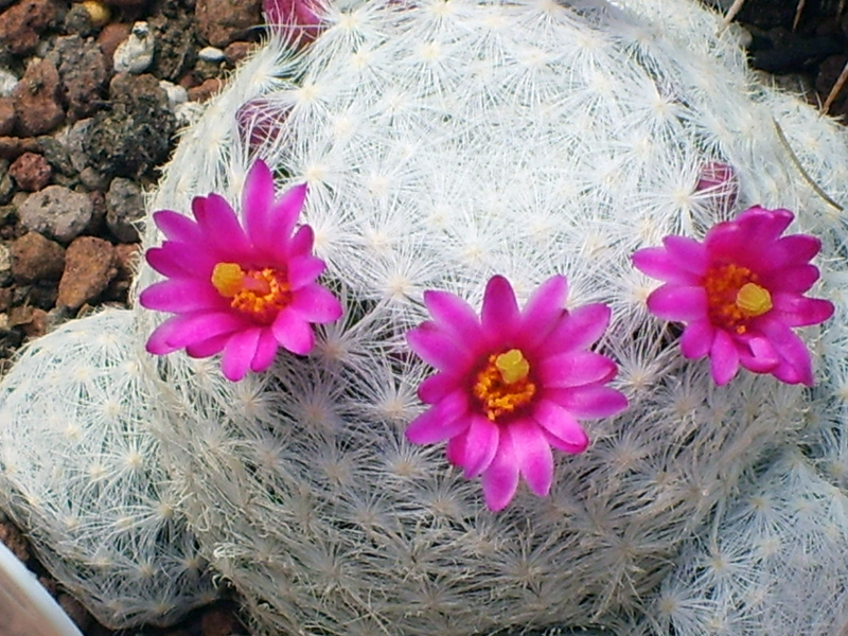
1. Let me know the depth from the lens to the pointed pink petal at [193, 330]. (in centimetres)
approximately 14.1 cm
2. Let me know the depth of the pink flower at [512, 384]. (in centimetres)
approximately 13.9 cm
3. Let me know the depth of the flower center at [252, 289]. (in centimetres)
approximately 14.1 cm
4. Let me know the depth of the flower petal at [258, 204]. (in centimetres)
approximately 14.0 cm
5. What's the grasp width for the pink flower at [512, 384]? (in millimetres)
approximately 19 mm
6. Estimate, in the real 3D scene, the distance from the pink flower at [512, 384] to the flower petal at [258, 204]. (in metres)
approximately 0.025 m
